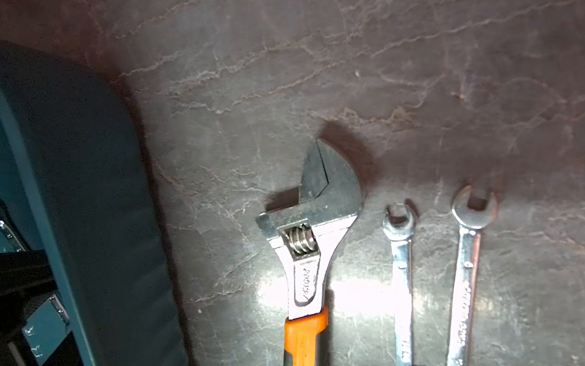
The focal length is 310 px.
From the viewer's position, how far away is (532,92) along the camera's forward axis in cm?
12.0

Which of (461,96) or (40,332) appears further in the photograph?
(40,332)

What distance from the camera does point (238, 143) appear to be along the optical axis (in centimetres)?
17.2

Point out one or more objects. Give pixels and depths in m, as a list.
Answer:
- orange-handled adjustable wrench [306,276]: 0.159 m

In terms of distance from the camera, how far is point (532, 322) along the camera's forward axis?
5.18 inches

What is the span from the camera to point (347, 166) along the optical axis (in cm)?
14.0

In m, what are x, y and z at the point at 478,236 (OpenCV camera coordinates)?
(0.088, 0.024, 0.134)

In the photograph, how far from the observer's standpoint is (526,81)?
0.120 metres

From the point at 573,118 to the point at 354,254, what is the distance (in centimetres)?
11.3

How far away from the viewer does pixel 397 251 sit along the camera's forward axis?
0.489 ft

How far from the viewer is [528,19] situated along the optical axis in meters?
0.118

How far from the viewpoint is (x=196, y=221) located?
18.9cm

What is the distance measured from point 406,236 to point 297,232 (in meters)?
0.054

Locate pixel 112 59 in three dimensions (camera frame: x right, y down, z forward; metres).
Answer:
(-0.092, -0.059, 0.189)

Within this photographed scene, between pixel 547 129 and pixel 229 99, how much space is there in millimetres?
149

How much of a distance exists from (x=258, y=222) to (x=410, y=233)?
0.249 ft

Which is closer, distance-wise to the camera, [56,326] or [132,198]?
[132,198]
